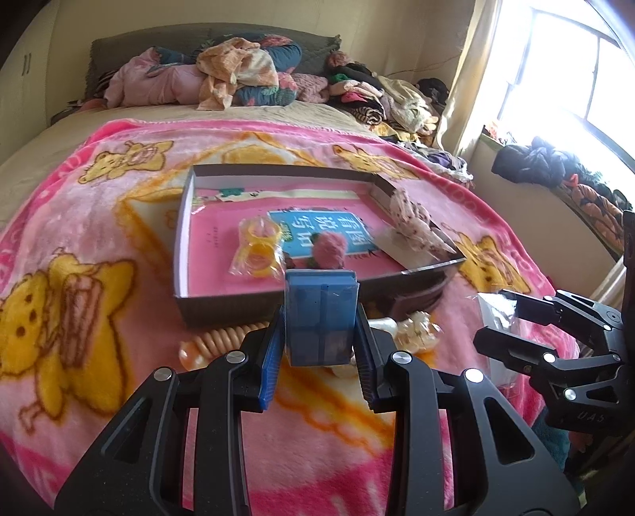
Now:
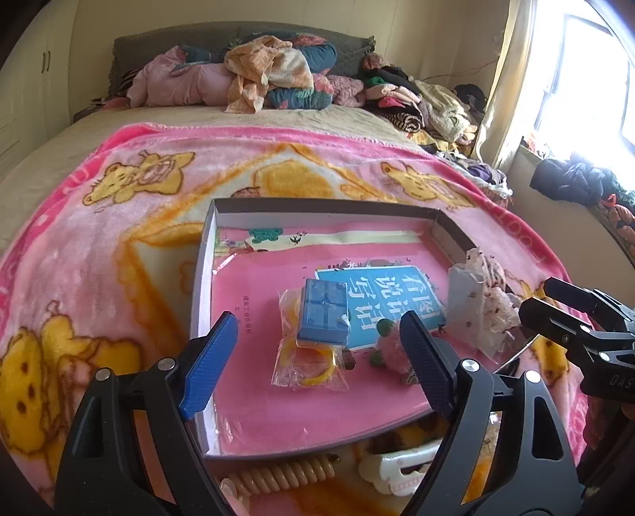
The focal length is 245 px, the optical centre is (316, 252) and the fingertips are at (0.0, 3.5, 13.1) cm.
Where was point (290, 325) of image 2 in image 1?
[245, 238]
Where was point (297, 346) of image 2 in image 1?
[250, 249]
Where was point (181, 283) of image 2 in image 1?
[167, 222]
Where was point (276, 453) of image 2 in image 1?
[226, 295]
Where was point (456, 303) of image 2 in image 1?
[385, 236]
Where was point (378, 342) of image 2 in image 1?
[312, 251]
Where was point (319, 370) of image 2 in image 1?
[264, 264]
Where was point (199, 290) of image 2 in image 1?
[181, 222]
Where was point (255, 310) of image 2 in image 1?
[221, 235]
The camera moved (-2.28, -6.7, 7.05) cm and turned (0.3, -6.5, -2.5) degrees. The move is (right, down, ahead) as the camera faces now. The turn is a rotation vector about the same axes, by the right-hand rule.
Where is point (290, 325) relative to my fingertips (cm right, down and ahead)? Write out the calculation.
In image 1: (245, 238)
Lens distortion: small
With the camera's turn undone = (245, 238) rotated by (-0.3, 6.5, 2.5) degrees = (275, 237)
Parallax in y = 237 - 325 = -88 px
Pixels from centre = 237 - 252 = -15 px
Depth = (focal length * move down - pixels from centre * move ahead) / parallax = (245 * (-6.7) - (-15) * 7.05) / (-88) = (-1641.5 - (-105.75)) / (-88) = -1535.75 / (-88) = 17.5 cm
Right of the camera ~ -1.9 cm
Down from the camera ~ 5.4 cm
Offset = (right, down, depth) - fingertips = (-1.9, 5.4, 17.5) - (0.0, 3.5, 13.1) = (-1.9, 1.9, 4.4) cm
Would closing now pinch that exact spot? no
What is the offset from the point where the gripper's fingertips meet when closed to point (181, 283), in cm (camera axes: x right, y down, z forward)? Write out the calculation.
In image 1: (167, 222)
Lens distortion: too large to triangulate
Depth by eye ~ 19.1 cm
Right of the camera ~ -11.9 cm
Down from the camera ~ 2.7 cm
Offset = (right, down, depth) - fingertips = (-11.9, 2.7, 19.1) - (0.0, 3.5, 13.1) = (-11.9, -0.8, 6.0) cm
Would closing now pinch that exact spot? no
